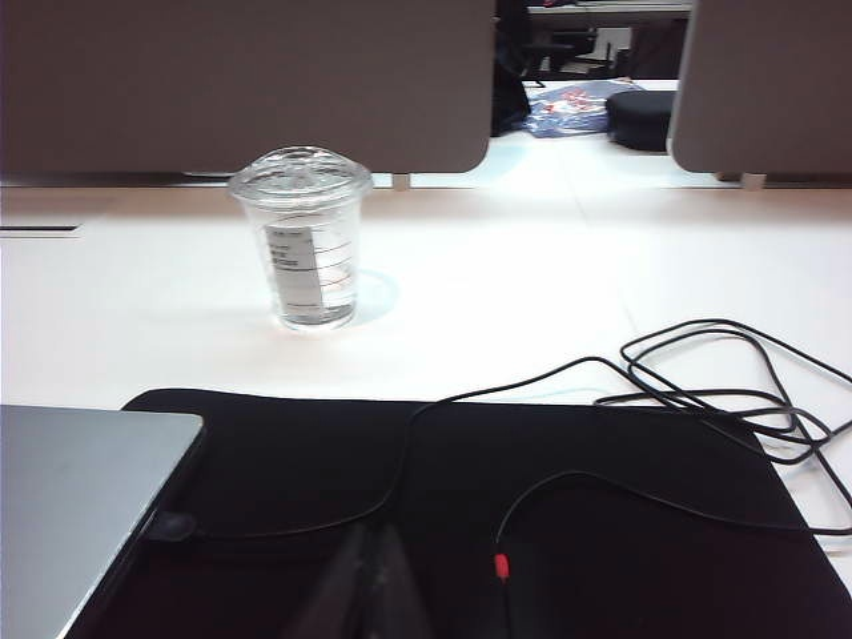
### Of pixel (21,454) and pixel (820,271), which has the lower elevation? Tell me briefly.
It's pixel (820,271).

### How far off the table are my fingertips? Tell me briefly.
The tips are 6.0in up.

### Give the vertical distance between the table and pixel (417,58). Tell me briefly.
Its height is 5.7in.

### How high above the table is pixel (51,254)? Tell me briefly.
Its height is 0.0in.

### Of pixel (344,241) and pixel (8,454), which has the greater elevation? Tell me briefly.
It's pixel (344,241).

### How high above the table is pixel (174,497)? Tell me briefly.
It's 0.6in up.

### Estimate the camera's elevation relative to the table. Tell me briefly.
It's 9.1in up.

